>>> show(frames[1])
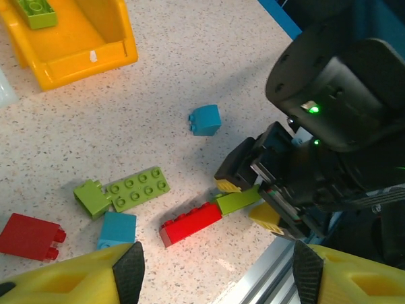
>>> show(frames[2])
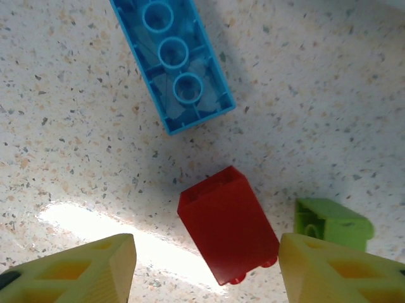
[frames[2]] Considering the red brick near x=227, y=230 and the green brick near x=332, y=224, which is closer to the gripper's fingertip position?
the red brick
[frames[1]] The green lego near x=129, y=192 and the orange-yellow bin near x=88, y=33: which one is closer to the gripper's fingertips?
the green lego
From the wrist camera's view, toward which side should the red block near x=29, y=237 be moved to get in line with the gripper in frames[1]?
right
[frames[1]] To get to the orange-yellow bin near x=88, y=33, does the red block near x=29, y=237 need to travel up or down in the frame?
up
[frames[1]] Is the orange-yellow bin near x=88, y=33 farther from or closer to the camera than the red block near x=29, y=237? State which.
farther
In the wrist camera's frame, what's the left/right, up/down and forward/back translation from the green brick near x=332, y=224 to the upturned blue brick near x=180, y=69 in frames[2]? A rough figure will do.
6 centimetres to the left, 7 centimetres up and 0 centimetres forward
